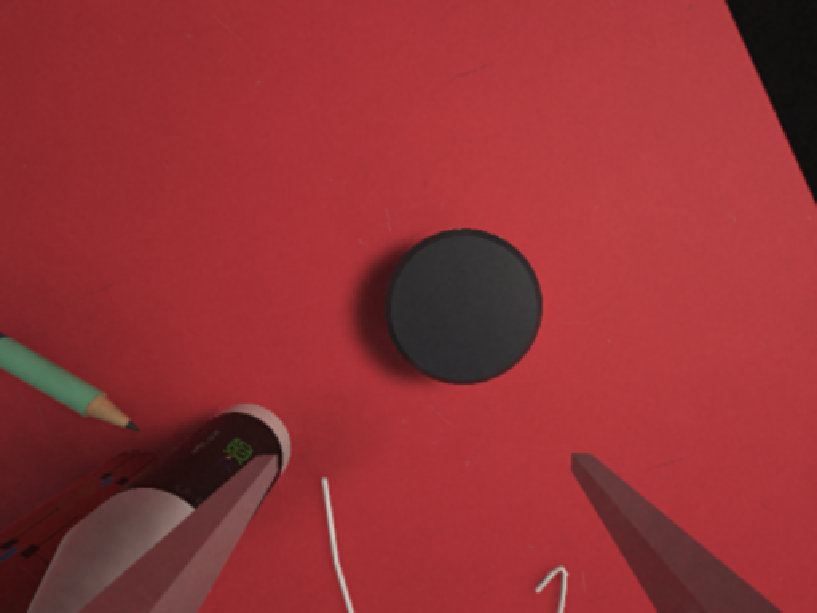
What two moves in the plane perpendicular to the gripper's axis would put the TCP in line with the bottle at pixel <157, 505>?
Left 11 centimeters, down 3 centimeters

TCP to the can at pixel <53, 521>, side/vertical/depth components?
Left 18 centimeters, down 6 centimeters, forward 5 centimeters

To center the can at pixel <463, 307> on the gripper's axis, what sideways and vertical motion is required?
Right 2 centimeters, up 4 centimeters

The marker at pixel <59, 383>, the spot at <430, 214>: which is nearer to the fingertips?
The spot at <430, 214>

